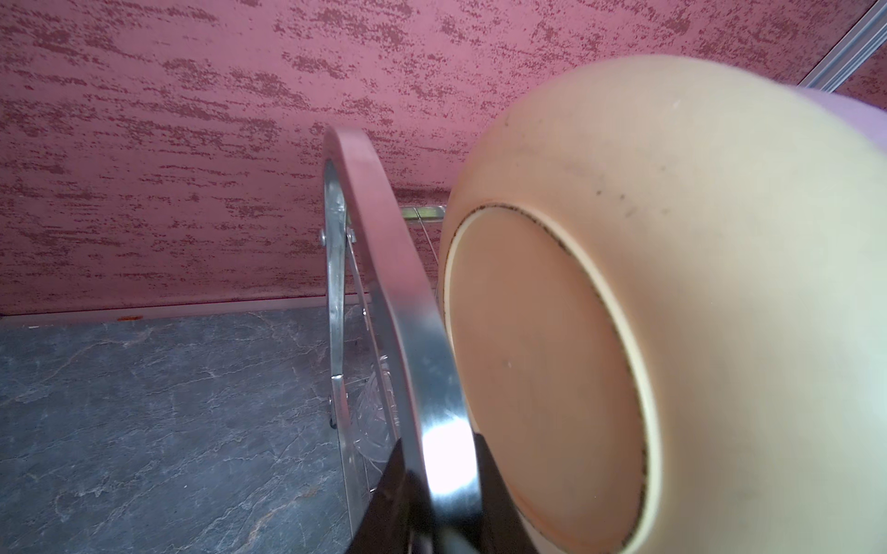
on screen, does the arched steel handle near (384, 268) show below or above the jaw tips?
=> above
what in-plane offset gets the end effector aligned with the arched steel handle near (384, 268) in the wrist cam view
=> 1.3 cm left and 5.5 cm up
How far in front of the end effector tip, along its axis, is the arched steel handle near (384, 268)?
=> 0.8 cm
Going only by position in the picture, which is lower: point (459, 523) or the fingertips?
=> point (459, 523)
